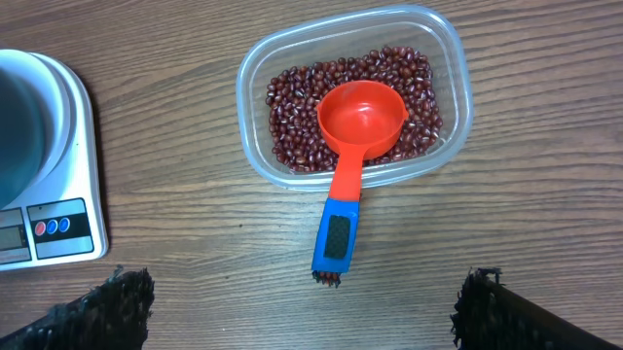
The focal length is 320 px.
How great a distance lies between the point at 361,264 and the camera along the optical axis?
279 millimetres

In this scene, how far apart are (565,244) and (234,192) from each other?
0.939ft

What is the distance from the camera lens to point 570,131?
10.13 inches

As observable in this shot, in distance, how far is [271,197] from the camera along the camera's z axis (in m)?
0.297

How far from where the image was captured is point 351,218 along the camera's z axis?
0.194 m

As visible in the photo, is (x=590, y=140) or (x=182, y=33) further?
(x=182, y=33)

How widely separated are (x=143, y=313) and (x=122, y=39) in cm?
34.2

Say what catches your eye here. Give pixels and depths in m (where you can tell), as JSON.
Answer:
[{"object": "clear tub", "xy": [450, 60]}, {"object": "orange scoop", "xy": [360, 121], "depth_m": 0.257}]

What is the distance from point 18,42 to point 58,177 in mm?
181

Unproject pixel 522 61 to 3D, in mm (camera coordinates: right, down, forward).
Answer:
(182, -95, 267)

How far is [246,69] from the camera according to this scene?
0.749 feet

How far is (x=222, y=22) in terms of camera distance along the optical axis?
0.317 meters

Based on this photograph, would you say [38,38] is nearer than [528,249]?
No

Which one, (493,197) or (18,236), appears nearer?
(493,197)

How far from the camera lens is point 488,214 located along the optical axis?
26.4 centimetres

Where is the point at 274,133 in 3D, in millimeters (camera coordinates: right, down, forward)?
(-29, -33, 263)

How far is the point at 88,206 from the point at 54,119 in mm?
88

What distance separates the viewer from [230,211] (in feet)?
0.995
